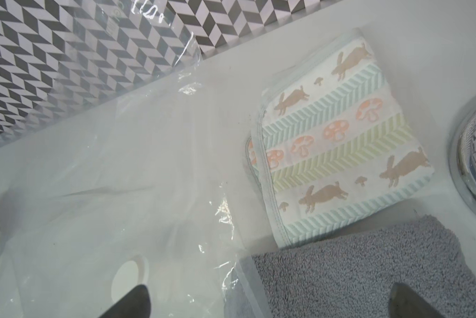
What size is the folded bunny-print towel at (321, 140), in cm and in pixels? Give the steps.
True span ~ 18.1 cm
Edge pixels: (288, 76), (362, 218)
Apparent span = sqrt((362 - 288)**2 + (218 - 76)**2) = 160 px
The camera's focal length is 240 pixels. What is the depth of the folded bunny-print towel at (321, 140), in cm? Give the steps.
Depth = focal length * true span / apparent span = 240 * 18.1 / 160 = 27.1 cm
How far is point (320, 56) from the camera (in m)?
0.29
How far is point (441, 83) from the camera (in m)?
0.27
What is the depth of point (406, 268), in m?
0.18
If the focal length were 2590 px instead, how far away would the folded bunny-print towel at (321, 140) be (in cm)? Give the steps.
Depth = focal length * true span / apparent span = 2590 * 18.1 / 160 = 293.0 cm
